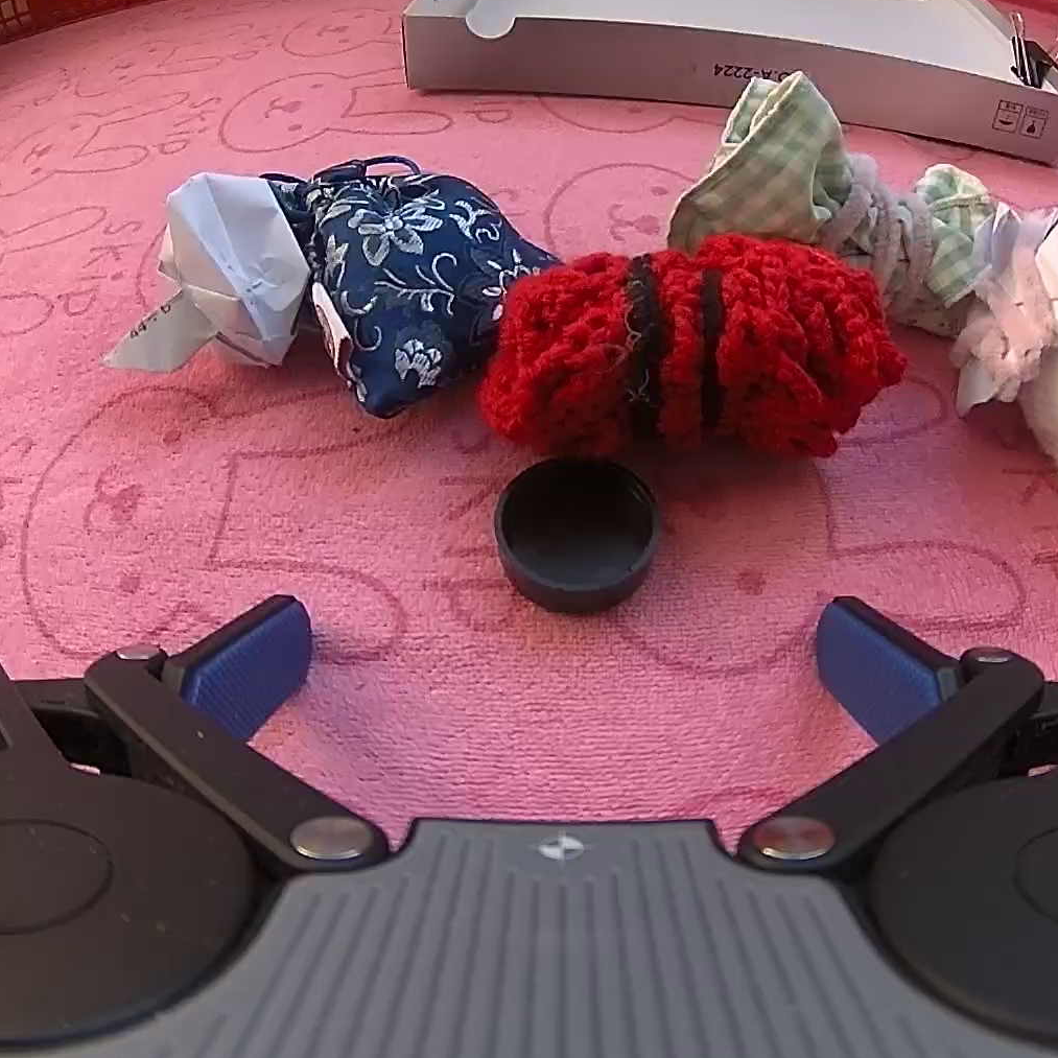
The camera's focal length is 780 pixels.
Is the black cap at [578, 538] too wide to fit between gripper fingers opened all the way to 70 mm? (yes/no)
no

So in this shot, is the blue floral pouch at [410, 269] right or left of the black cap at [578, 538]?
left

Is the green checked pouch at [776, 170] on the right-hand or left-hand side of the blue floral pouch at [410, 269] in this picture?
right

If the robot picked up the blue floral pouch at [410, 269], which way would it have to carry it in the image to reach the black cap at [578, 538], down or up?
down

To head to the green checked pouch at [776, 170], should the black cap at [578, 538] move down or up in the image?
up

